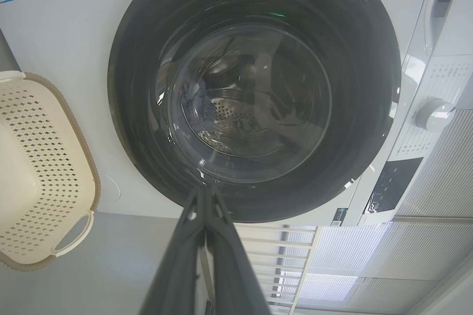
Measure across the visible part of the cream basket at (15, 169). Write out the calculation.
True size: about 28.3 cm
Edges: (15, 71), (15, 268)
Size in the image = 268 - 71 = 197 px
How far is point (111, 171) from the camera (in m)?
0.510
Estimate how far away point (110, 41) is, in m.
0.341
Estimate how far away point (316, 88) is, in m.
0.357
